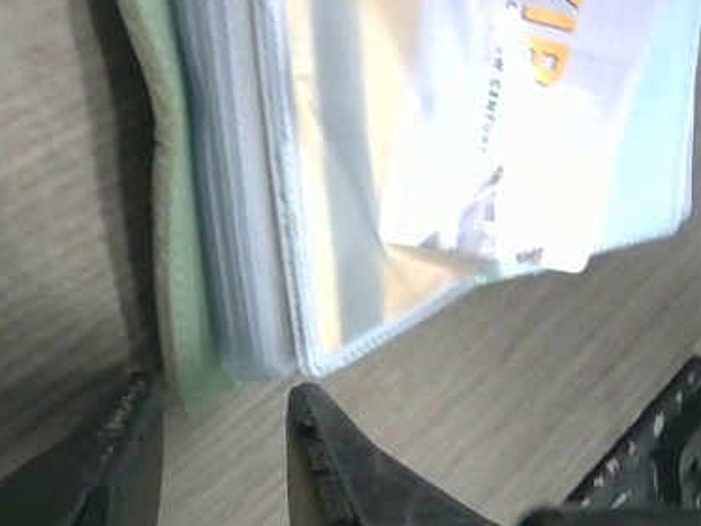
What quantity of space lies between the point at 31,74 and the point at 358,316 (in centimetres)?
7.2

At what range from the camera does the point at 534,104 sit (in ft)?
0.553

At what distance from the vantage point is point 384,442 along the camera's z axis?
20.1cm

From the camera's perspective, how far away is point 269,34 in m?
0.133

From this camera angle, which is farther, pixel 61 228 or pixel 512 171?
pixel 512 171

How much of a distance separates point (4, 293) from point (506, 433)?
161 millimetres

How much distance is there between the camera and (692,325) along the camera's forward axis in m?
0.322

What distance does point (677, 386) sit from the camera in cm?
32.4

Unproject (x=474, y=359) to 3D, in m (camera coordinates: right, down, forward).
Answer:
(0.032, 0.026, 0.223)

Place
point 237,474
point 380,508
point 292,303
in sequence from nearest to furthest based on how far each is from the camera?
point 380,508 → point 292,303 → point 237,474

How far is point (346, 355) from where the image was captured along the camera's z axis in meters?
0.155

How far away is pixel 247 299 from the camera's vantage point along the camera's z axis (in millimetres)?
146

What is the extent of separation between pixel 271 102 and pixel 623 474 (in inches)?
8.81

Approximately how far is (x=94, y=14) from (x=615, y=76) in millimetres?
106

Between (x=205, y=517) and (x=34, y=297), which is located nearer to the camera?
(x=34, y=297)

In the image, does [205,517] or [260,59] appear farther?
[205,517]

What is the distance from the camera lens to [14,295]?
12.5 cm

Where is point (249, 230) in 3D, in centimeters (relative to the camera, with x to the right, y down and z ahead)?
(-1.8, -0.6, 14.2)

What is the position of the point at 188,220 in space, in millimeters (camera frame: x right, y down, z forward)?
(-29, -7, 142)

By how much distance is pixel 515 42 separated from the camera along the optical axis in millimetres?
164

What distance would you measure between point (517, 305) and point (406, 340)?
0.153 ft

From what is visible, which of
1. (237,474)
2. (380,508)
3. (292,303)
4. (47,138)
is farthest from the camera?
(237,474)

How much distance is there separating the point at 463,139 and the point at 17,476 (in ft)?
0.346
